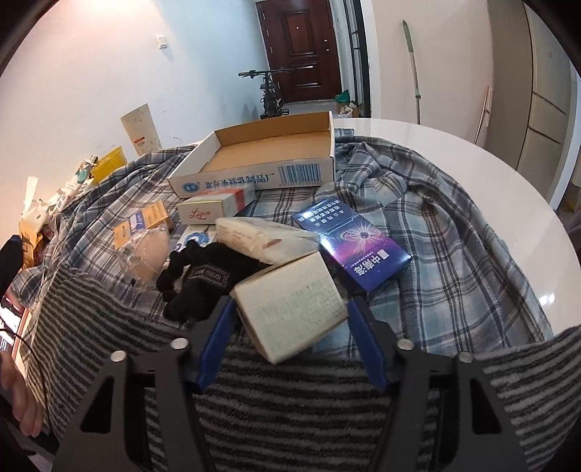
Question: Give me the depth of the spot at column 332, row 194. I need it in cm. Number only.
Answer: 23.6

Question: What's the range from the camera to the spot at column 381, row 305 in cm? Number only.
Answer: 15.1

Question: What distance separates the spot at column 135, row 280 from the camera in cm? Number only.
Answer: 18.2

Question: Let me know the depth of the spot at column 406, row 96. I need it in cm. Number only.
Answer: 107.4

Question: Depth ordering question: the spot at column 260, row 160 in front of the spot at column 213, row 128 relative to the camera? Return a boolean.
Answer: True

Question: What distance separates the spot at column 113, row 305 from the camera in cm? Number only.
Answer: 15.6

